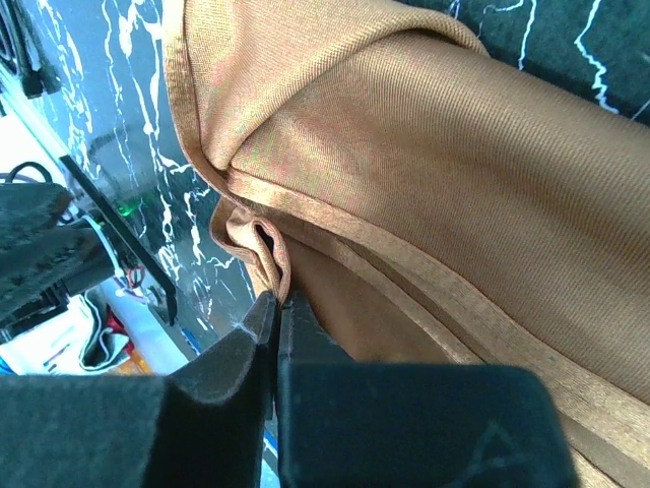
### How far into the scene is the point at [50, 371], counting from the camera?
It's about 696 millimetres away.

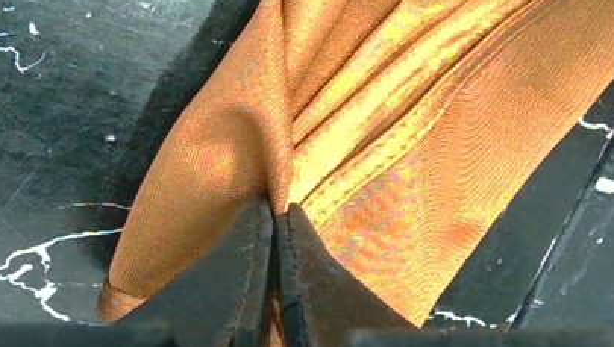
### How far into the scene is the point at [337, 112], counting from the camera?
It's about 160 millimetres away.

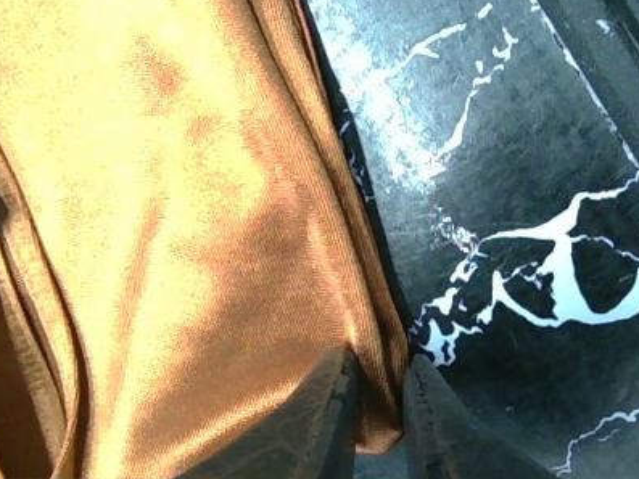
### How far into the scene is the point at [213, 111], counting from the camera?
It's about 145 millimetres away.

